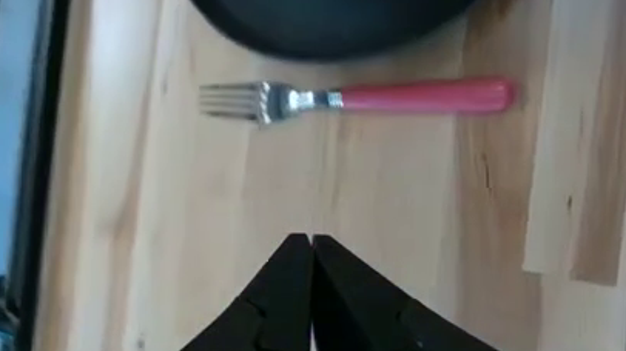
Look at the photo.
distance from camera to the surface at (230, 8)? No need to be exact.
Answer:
approx. 33 cm
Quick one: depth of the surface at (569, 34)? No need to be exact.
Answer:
approx. 28 cm
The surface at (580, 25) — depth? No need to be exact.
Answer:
approx. 28 cm
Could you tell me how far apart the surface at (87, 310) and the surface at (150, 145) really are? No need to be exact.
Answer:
approx. 15 cm
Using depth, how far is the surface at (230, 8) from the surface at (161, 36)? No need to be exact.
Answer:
approx. 7 cm
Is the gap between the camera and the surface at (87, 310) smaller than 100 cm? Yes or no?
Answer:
yes
